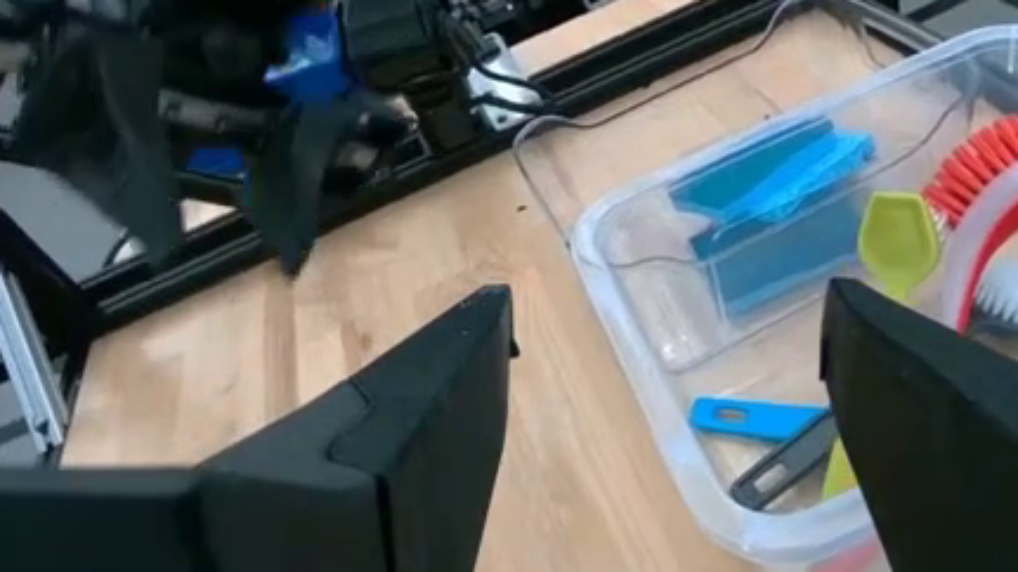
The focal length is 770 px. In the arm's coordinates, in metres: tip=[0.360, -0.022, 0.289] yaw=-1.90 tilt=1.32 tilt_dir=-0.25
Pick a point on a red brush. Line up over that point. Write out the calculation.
Red brush: at (1000, 178)
Where the gripper would land: below the picture
Gap right in the picture ≈ 0.140 m
Gap up in the picture ≈ 0.227 m
Picture right, in the arm's axes = (cos(yaw), sin(yaw)) = (cos(-1.90), sin(-1.90)) = (-0.323, -0.946)
Picture up, in the arm's axes = (-sin(yaw), cos(yaw)) = (0.946, -0.323)
Move = gap right · picture right + gap up · picture up = 0.140 · (-0.323, -0.946) + 0.227 · (0.946, -0.323) = (0.170, -0.206) m
New position = tip + move = (0.360, -0.022) + (0.170, -0.206) = (0.530, -0.228) m
Distance to move = √(0.170² + (-0.206)²) = 0.267 m
Lined up already (within 0.02 m)? 0.267 ≥ 0.02, so no
